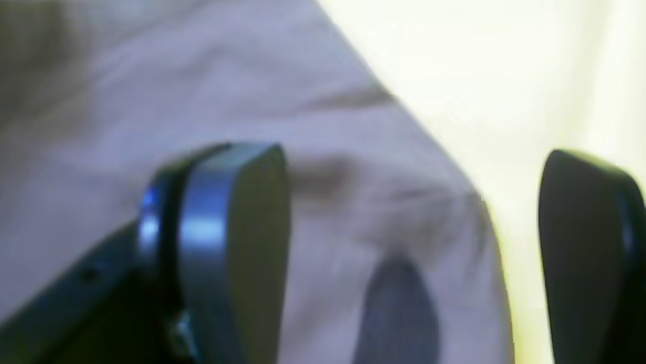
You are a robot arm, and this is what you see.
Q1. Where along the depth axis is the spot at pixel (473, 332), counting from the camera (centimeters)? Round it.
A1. 19 cm

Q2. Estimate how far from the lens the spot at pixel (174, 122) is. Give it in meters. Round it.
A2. 0.23 m

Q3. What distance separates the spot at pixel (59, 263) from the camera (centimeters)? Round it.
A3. 22 cm

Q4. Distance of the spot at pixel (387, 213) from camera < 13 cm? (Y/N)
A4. N

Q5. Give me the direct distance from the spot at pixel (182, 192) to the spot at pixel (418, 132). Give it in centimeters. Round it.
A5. 14 cm

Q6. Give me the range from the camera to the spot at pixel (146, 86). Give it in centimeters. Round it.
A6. 23 cm

